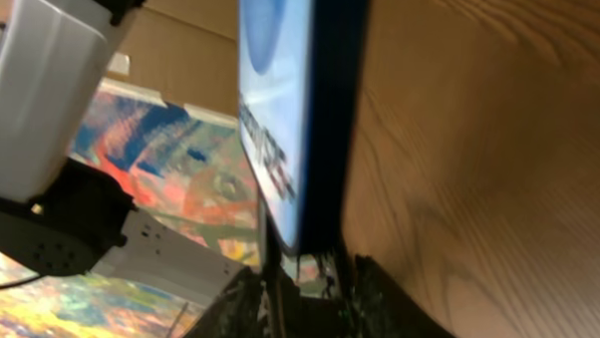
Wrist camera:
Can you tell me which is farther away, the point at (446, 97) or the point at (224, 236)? the point at (224, 236)
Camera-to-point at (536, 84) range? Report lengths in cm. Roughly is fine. 31 cm
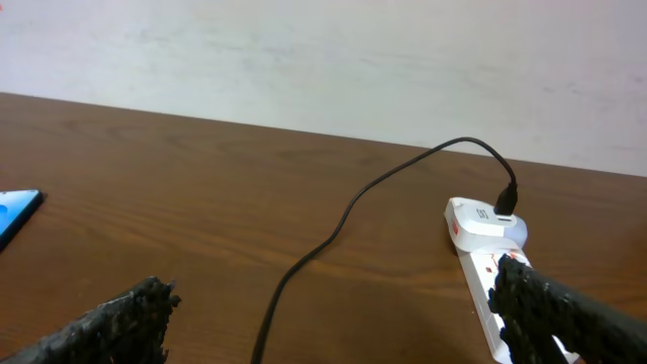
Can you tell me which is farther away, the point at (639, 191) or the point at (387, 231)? the point at (639, 191)
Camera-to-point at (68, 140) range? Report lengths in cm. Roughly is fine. 53 cm
